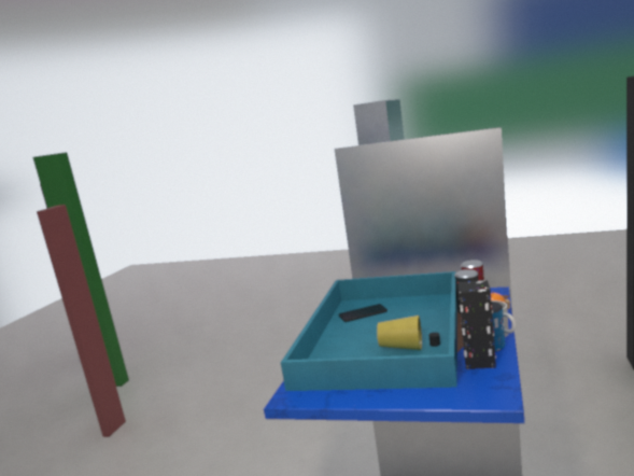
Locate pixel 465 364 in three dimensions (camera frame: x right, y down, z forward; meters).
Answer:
(0.347, 0.298, 1.217)

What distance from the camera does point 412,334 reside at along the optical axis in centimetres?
130.7

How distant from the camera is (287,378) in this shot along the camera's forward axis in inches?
49.21

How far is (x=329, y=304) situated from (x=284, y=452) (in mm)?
1256

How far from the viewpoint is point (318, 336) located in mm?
1510

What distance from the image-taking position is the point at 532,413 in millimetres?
2544

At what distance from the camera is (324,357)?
4.593 feet

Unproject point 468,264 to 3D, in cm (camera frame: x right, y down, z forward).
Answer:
(46.0, 8.4, 159.0)

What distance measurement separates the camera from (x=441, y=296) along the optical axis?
169.4 cm

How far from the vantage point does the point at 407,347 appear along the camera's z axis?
1326 mm

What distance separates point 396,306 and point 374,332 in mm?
198

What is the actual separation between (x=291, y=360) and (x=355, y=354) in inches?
8.34

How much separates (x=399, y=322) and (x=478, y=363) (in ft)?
0.73

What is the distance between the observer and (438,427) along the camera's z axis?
2.10 meters

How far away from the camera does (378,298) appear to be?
1.77 meters

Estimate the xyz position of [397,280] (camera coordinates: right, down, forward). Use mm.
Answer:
(267, 144, 1739)
